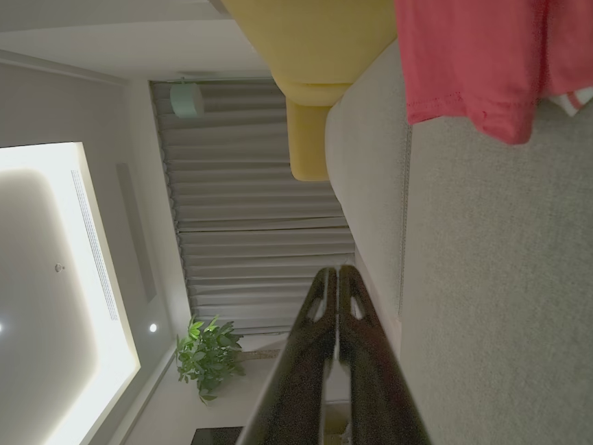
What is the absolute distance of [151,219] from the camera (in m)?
3.86

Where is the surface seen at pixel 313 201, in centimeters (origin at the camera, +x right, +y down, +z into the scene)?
(20.2, -23.9, 389.6)

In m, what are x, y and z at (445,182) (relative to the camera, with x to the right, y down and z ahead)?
(0.117, -0.031, 0.256)

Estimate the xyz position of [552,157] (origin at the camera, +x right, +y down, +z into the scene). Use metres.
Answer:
(0.115, -0.030, 0.142)

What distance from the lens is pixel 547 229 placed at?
0.14 m

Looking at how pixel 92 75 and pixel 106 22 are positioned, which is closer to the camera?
pixel 106 22

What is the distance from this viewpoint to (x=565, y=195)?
0.440 feet

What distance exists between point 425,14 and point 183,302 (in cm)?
428.4

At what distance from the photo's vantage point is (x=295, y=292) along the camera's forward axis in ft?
13.70

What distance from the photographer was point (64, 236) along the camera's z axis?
8.695ft

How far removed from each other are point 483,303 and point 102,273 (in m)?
3.29

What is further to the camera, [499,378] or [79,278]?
[79,278]

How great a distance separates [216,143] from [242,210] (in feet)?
2.50

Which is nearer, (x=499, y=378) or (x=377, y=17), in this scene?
(x=499, y=378)

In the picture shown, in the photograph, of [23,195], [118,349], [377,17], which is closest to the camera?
[377,17]

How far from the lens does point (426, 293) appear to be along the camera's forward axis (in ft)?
1.00

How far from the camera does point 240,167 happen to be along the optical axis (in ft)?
12.59

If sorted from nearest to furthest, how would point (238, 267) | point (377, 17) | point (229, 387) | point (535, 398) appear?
point (535, 398) < point (377, 17) < point (229, 387) < point (238, 267)

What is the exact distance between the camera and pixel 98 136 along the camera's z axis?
314.9 centimetres

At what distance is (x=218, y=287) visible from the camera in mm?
4194

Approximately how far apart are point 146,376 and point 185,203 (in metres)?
1.91

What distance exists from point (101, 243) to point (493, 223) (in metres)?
3.26

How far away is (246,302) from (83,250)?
6.277 feet
